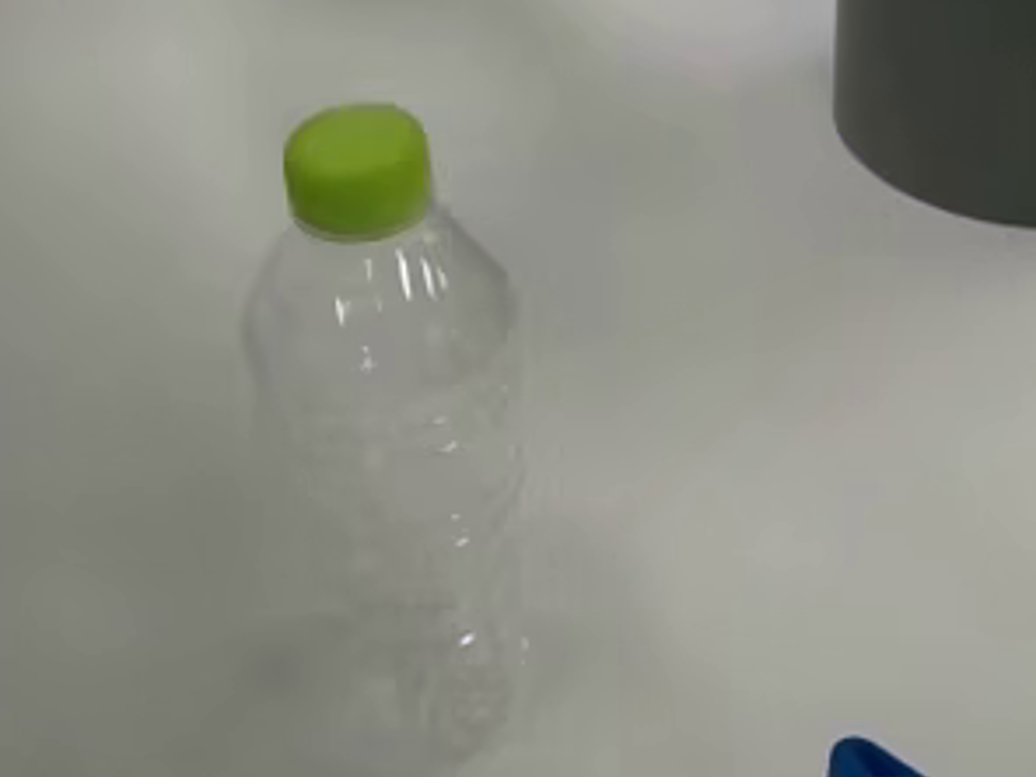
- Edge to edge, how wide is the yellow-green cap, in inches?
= 1.2
